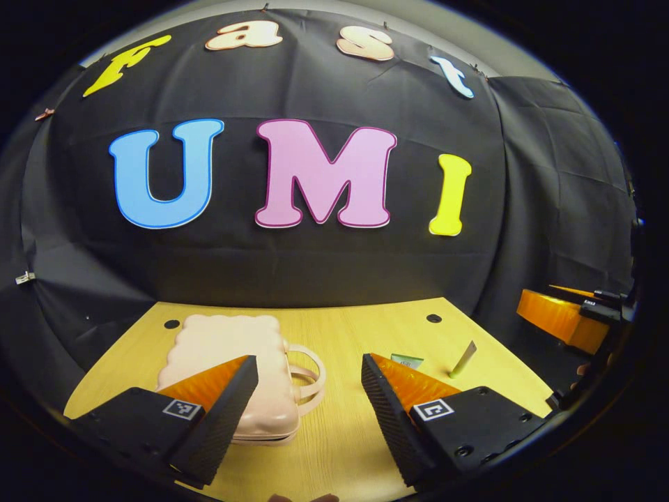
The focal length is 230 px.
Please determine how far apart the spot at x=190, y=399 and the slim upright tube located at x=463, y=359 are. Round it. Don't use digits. Twenty-one inches
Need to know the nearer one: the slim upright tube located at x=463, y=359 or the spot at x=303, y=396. The spot at x=303, y=396
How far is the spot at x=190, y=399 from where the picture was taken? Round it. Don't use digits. Three inches
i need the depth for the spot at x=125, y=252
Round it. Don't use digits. Eighteen inches
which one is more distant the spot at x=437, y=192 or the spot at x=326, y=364 The spot at x=437, y=192
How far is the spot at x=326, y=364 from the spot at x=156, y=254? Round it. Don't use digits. Twenty-three inches
